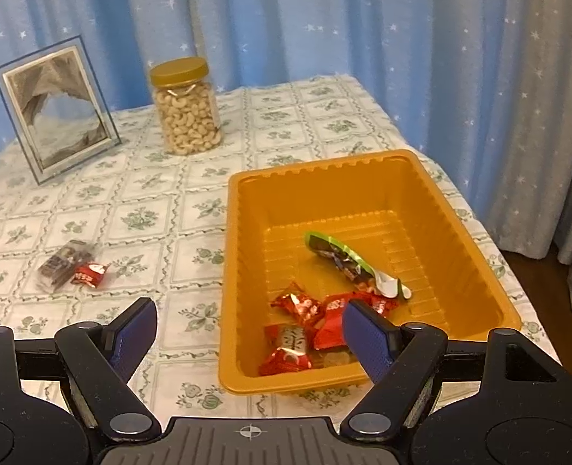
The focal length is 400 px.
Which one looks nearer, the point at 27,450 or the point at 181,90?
the point at 27,450

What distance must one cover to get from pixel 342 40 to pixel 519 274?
1.053 m

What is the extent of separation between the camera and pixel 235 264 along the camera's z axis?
345mm

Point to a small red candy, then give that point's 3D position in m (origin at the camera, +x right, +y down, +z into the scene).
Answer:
(89, 274), at (-0.220, 0.050, 0.422)

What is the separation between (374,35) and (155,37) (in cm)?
51.9

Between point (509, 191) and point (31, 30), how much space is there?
4.929 feet

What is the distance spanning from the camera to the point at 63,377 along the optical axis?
0.079 meters

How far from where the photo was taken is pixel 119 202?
0.549 metres

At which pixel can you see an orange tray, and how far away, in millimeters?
(458, 224), 348 millimeters

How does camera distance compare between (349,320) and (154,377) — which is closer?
(349,320)

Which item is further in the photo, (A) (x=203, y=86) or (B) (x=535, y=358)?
(A) (x=203, y=86)

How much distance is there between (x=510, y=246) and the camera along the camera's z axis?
1.377 meters

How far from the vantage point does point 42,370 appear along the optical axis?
0.077 meters

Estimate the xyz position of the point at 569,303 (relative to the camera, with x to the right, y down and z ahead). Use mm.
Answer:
(1013, 265, 1185)

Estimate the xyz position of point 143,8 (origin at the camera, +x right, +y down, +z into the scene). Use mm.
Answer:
(-290, -466, 724)

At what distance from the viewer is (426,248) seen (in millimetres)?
394

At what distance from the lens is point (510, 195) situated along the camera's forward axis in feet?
4.167

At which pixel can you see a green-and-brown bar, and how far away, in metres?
[338, 254], 0.390 metres

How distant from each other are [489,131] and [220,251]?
1000 mm

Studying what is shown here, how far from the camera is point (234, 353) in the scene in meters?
0.273
